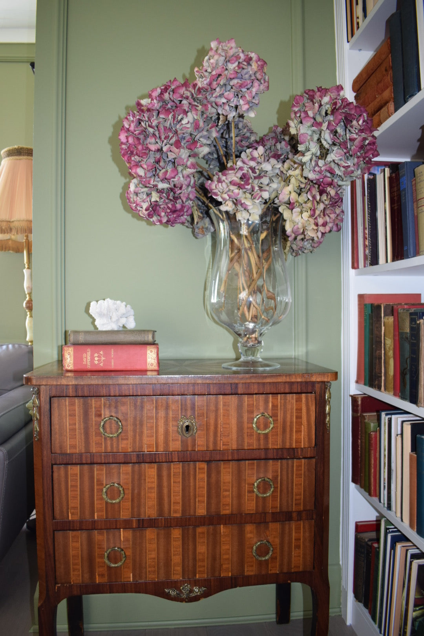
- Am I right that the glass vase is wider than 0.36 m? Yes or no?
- No
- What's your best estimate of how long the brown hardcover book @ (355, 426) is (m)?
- 0.24 m
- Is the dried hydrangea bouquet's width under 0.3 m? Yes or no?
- No
